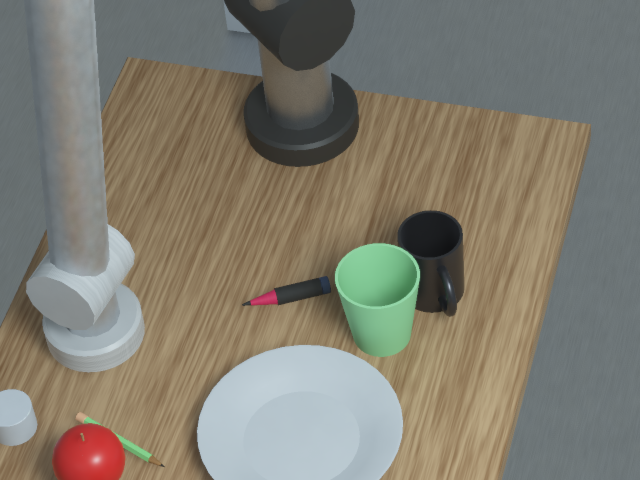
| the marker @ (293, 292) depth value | 2.2 m |
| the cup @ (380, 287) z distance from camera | 2.1 m |
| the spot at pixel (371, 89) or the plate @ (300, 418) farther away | the spot at pixel (371, 89) |
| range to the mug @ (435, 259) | 2.1 m |
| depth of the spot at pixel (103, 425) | 2.1 m |
